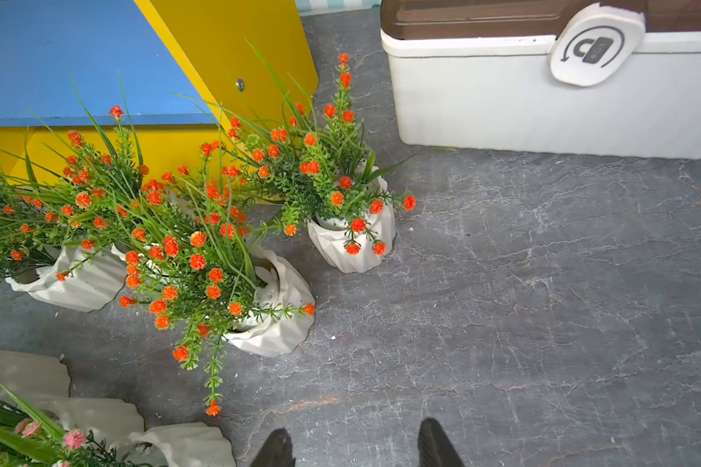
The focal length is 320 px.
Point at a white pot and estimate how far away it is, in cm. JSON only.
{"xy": [92, 284], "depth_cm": 38.2}
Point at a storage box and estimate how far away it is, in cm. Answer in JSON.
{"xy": [478, 92], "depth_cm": 30.5}
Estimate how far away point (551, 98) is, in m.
0.294
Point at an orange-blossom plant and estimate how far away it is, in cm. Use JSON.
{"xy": [306, 160], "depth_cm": 23.1}
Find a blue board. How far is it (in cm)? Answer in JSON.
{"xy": [5, 60], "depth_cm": 39.4}
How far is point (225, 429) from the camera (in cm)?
33.0
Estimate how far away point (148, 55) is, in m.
0.333
